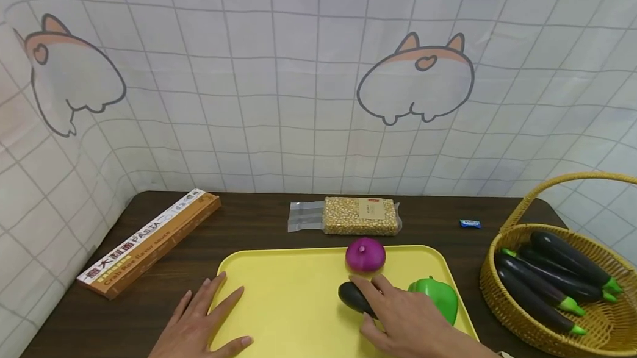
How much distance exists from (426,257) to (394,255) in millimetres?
63

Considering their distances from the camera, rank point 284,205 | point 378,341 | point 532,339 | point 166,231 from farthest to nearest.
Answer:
point 284,205 → point 166,231 → point 532,339 → point 378,341

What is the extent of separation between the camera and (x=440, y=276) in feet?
1.789

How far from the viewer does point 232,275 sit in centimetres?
55.3

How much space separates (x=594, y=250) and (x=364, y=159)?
47.5cm

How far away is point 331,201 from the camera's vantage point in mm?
673

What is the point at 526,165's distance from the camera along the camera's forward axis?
0.667 meters

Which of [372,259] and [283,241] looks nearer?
[372,259]

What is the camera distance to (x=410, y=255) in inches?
22.88

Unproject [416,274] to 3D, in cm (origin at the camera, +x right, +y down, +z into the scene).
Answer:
(18.4, 19.9, 55.2)

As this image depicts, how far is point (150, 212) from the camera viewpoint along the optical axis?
68.0cm

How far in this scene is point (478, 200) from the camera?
0.719 metres

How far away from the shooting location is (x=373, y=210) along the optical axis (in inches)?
25.55

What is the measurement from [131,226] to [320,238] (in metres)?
0.390

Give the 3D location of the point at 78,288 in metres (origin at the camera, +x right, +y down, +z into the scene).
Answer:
(-0.424, 0.216, 0.552)

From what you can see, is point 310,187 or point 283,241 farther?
point 310,187

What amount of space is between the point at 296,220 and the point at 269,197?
120 mm

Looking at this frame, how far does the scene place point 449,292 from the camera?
0.465 metres

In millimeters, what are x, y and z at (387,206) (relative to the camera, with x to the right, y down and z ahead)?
(154, 68, 665)

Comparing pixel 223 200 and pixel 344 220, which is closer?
pixel 344 220

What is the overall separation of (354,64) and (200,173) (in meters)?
0.431

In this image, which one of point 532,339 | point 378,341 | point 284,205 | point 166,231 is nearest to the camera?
point 378,341

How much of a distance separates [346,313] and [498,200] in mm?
491
